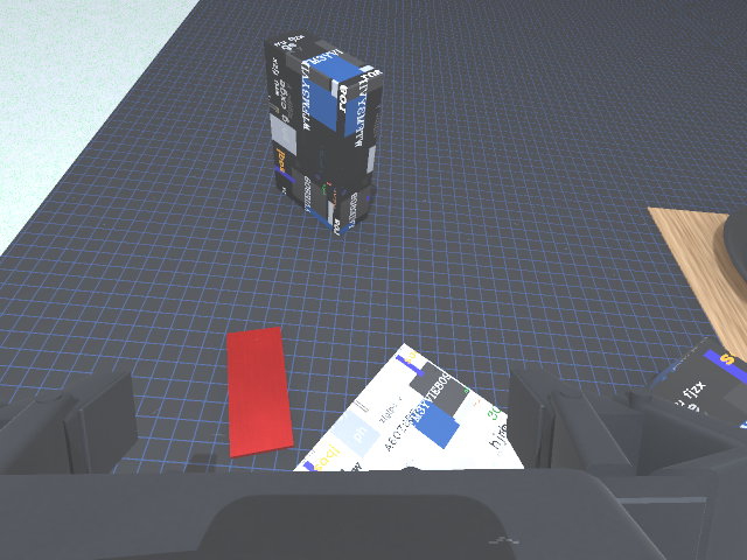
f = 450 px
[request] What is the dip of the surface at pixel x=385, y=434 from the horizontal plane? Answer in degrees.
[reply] 0
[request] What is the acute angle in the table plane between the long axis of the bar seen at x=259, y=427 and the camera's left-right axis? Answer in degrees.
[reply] 77
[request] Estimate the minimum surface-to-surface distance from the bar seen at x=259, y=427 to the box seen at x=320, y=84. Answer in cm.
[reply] 8.0
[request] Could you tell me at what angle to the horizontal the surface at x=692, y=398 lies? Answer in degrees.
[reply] 68
